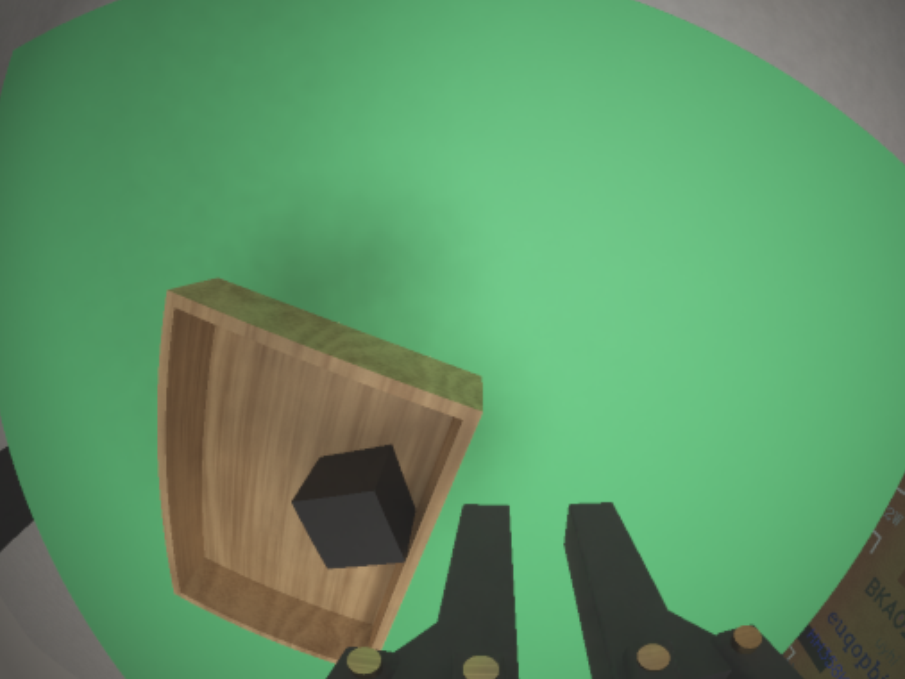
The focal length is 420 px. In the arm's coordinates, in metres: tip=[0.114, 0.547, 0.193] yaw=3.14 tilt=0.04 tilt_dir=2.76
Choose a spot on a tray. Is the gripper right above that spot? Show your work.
Tray: at (267, 445)
Going straight down, the gripper lands at: (505, 366)
Gap right in the image ~ -0.128 m
Gap up in the image ~ -0.044 m
Image right, in the arm's axes = (cos(yaw), sin(yaw)) = (cos(3.14), sin(3.14)) = (-1.000, 0.002)
Image up, in the arm's axes = (-sin(yaw), cos(yaw)) = (-0.002, -1.000)
Move = gap right * image right + gap up * image up = -0.128 * (-1.000, 0.002) + (-0.044) * (-0.002, -1.000) = (0.128, 0.044) m
Target = tip + move = (0.114, 0.547) + (0.128, 0.044) = (0.242, 0.591) m
Distance to move = sqrt(0.128**2 + 0.044**2) = 0.135 m
Lined up (within 0.02 m)? 0.135 >= 0.02, so no
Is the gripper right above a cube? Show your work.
Cube: at (356, 508)
Going straight down, the gripper lands at: (505, 366)
Gap right in the image ~ -0.065 m
Gap up in the image ~ -0.049 m
Image right, in the arm's axes = (cos(yaw), sin(yaw)) = (cos(3.14), sin(3.14)) = (-1.000, 0.002)
Image up, in the arm's axes = (-sin(yaw), cos(yaw)) = (-0.002, -1.000)
Move = gap right * image right + gap up * image up = -0.065 * (-1.000, 0.002) + (-0.049) * (-0.002, -1.000) = (0.065, 0.049) m
Target = tip + move = (0.114, 0.547) + (0.065, 0.049) = (0.179, 0.596) m
Distance to move = sqrt(0.065**2 + 0.049**2) = 0.081 m
Lined up (within 0.02 m)? 0.081 >= 0.02, so no
